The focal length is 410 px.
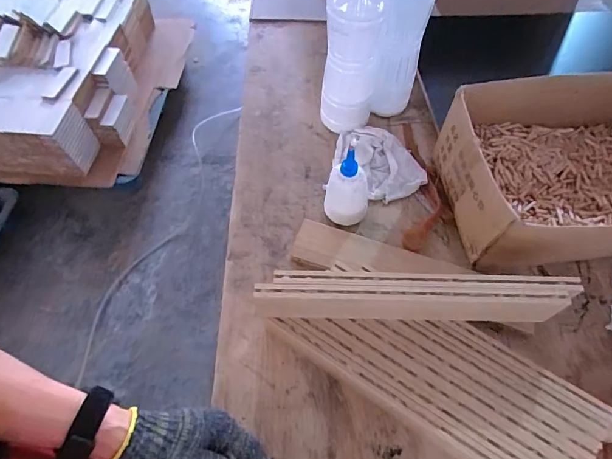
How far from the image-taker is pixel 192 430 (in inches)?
15.78

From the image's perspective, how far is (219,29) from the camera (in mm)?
2356

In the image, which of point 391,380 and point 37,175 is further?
point 37,175

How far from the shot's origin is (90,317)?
4.569 feet

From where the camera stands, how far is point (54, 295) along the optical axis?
1411 millimetres

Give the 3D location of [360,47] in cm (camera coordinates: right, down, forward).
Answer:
(7.8, -26.4, 56.1)

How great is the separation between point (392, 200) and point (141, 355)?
103.7 centimetres

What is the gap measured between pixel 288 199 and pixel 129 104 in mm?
1155

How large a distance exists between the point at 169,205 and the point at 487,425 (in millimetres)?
1359

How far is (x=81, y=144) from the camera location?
1483 mm

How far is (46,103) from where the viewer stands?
1408mm

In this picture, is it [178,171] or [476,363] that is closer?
[476,363]

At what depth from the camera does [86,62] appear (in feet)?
4.810

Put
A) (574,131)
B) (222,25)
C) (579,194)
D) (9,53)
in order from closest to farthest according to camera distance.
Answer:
1. (579,194)
2. (574,131)
3. (9,53)
4. (222,25)

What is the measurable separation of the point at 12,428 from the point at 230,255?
31.0cm

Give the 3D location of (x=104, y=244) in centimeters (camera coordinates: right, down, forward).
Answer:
(-72.9, 4.5, 152.2)

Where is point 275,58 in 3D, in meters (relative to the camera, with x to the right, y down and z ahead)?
(-0.063, -0.364, 0.831)

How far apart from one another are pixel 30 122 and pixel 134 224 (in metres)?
0.476

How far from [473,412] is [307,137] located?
1.623 feet

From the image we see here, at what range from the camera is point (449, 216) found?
635 mm

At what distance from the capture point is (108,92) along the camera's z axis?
58.30 inches

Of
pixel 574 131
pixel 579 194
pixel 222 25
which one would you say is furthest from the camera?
pixel 222 25

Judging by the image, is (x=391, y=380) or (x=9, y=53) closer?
(x=391, y=380)
